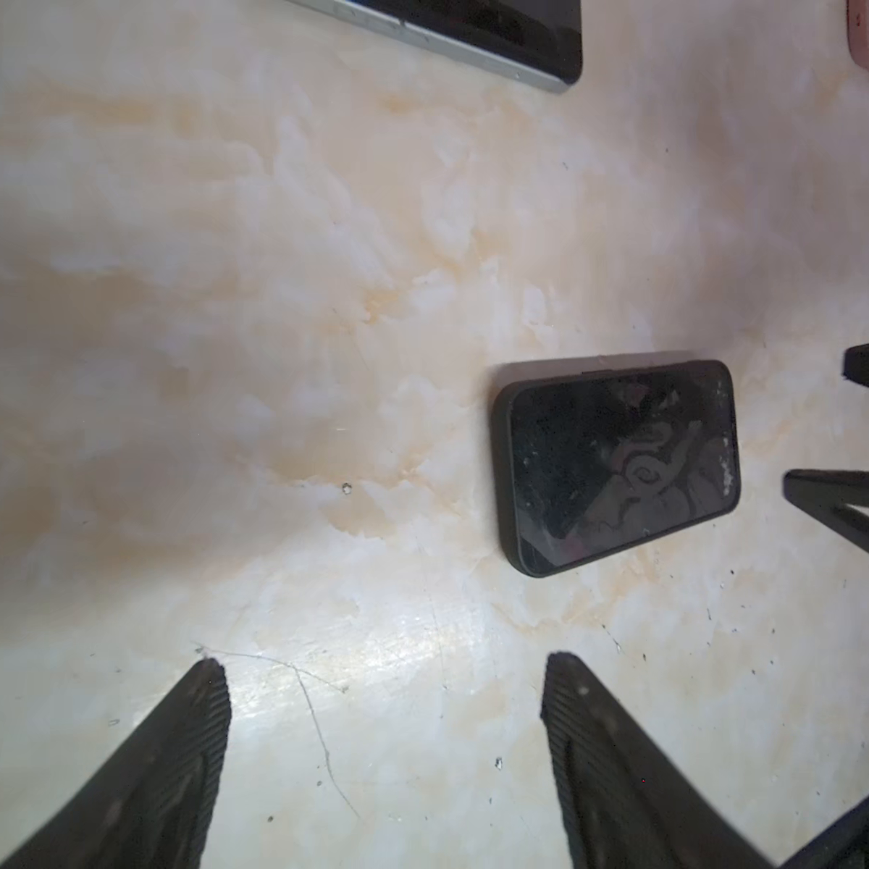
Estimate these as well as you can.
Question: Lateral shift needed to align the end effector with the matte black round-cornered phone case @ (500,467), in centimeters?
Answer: 5.0 centimeters right.

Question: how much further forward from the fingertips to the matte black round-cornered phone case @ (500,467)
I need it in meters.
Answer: 0.106 meters.

